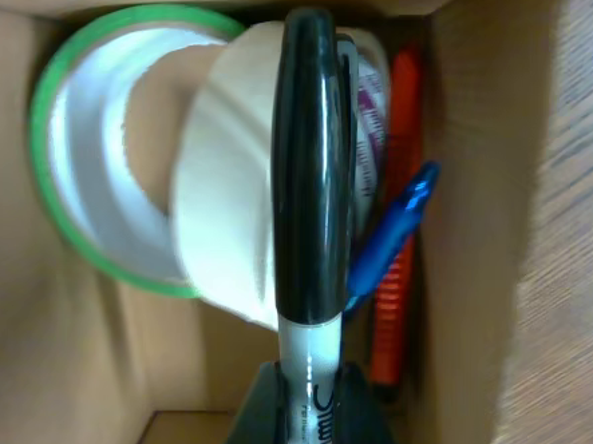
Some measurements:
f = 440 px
[request] What is the distance between the camera and point (18, 301)?
A: 13.4 cm B: 8.4 cm
[reply] A
[request] What is the direct line distance between point (83, 215) and point (26, 229) in centimetres?
[reply] 1.7 cm
[request] Distance of point (429, 316) from the lens?
A: 16.3 cm B: 10.4 cm C: 25.5 cm D: 6.7 cm
[reply] A
[request] does the camera sit more than 6.7 cm from point (26, 229)
A: No B: Yes
[reply] B
[request] Say how much deeper point (130, 356) sits than point (129, 226).
A: 18.0 cm B: 6.6 cm C: 10.9 cm D: 4.0 cm
[reply] D
[request] depth from camera for point (501, 7)
A: 15.2 cm B: 9.6 cm
[reply] B
[request] distance from camera to point (83, 215)?
A: 42.0 cm B: 14.4 cm C: 24.6 cm D: 8.4 cm
[reply] B
